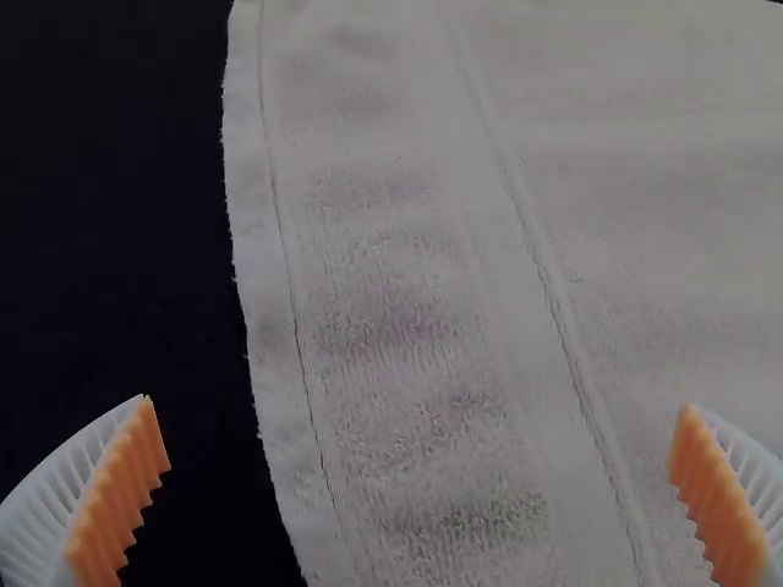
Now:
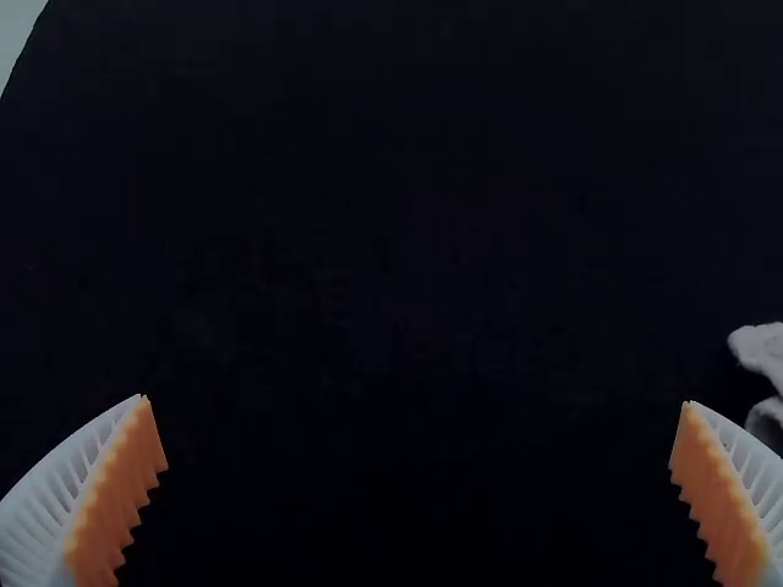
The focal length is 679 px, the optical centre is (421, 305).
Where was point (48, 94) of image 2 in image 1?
out of view
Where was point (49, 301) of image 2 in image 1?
out of view
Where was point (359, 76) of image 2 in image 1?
out of view
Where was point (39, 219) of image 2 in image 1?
out of view
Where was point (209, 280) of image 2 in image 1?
out of view
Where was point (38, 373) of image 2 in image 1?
out of view
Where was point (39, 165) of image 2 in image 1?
out of view
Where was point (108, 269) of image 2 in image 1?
out of view
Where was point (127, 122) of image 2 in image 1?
out of view
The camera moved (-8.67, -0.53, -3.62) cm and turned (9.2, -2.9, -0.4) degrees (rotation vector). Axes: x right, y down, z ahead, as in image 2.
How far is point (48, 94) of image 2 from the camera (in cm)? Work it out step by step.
In image 1: out of view, so can't triangulate
Depth: about 28.5 cm
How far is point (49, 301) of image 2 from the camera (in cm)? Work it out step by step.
In image 1: out of view, so can't triangulate
Depth: about 21.3 cm
